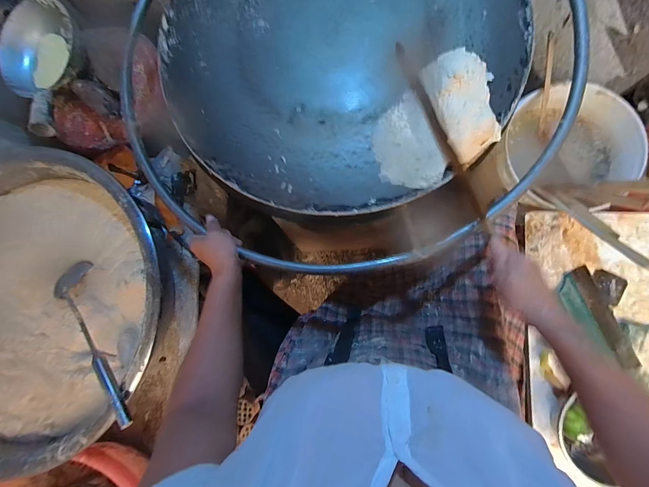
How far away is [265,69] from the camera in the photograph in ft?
1.685

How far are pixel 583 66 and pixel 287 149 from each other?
19.72 inches

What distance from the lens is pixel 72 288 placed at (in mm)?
597

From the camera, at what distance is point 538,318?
1.185 ft

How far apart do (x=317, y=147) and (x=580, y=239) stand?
1.869 feet

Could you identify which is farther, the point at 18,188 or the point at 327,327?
the point at 18,188

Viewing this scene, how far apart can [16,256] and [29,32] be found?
53.3 centimetres

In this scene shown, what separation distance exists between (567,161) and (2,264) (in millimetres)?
1324

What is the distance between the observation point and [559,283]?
58.6 cm

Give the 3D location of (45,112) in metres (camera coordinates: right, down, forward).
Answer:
(-0.582, -0.274, 0.609)

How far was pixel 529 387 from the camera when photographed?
572 mm

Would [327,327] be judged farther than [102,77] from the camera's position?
No

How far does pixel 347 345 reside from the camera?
0.498 m

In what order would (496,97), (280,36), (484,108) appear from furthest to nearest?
(280,36), (496,97), (484,108)

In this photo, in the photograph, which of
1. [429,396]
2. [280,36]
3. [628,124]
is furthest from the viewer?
[628,124]

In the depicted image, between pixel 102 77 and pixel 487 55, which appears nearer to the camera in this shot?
pixel 487 55

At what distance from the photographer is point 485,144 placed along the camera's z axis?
44.0 cm

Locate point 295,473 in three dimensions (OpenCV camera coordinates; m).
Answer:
(-0.021, 0.173, 0.219)

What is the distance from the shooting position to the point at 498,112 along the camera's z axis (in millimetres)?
466

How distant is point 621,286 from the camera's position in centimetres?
57.6

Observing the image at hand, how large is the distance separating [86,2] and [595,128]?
5.214 feet

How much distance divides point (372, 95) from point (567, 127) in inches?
12.41

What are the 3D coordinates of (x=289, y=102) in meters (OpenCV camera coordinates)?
(-0.060, -0.242, 0.499)
